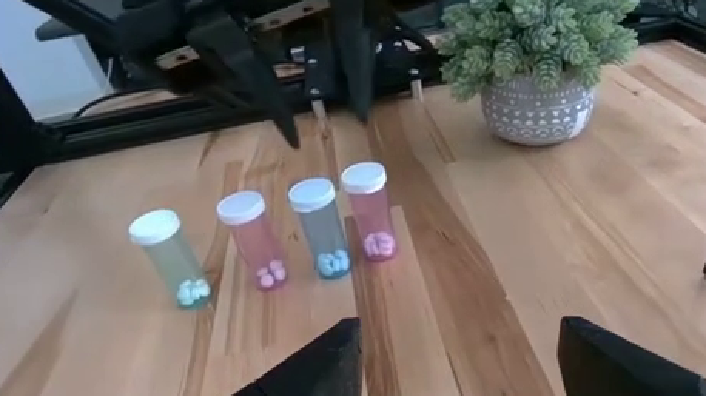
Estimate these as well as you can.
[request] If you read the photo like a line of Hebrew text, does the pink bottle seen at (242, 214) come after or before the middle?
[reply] after
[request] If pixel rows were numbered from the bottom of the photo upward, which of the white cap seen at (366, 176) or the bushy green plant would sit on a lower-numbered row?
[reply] the white cap
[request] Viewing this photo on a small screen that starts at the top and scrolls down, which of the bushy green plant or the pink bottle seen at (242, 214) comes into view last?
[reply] the pink bottle
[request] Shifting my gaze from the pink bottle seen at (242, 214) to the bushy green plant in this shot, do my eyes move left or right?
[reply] right
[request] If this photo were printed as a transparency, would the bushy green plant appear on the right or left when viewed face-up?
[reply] right
